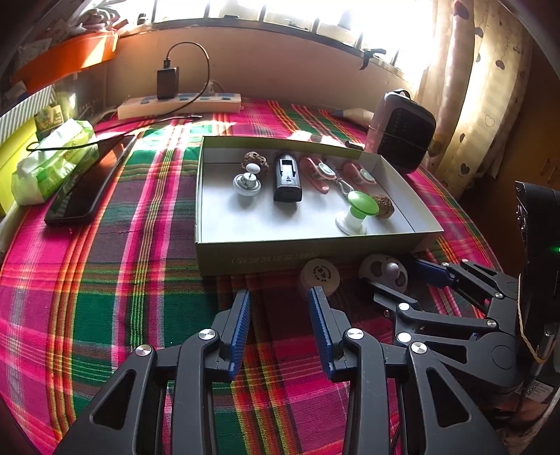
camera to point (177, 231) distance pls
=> 16.0 centimeters
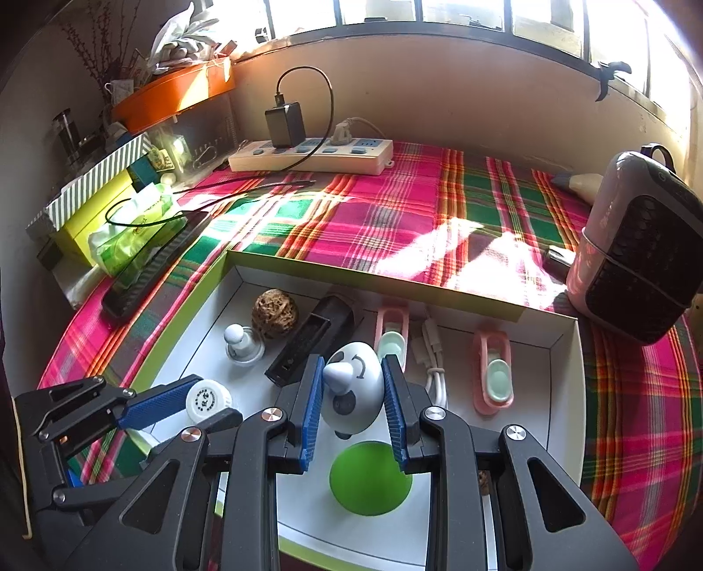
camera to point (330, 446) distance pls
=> 12.6 centimeters
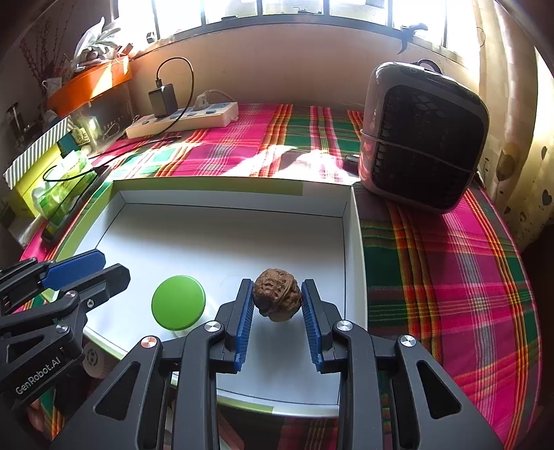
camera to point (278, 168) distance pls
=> 22.8 centimeters
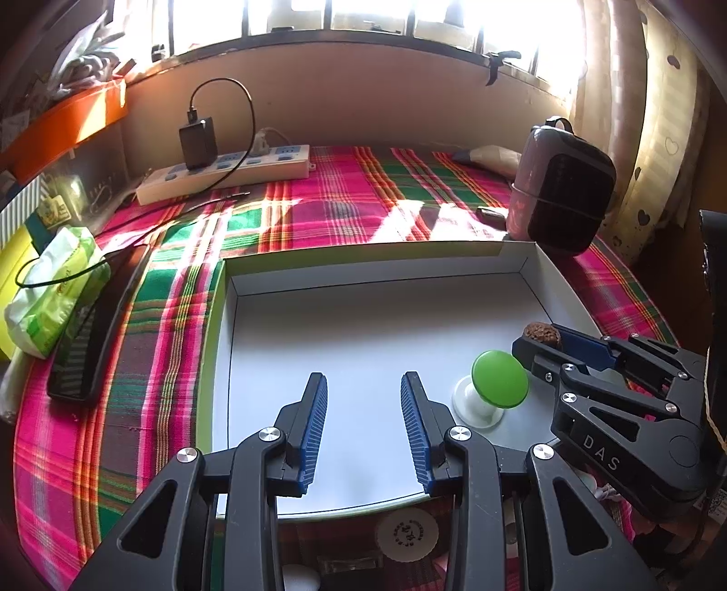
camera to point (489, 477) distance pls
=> 5.8 centimeters
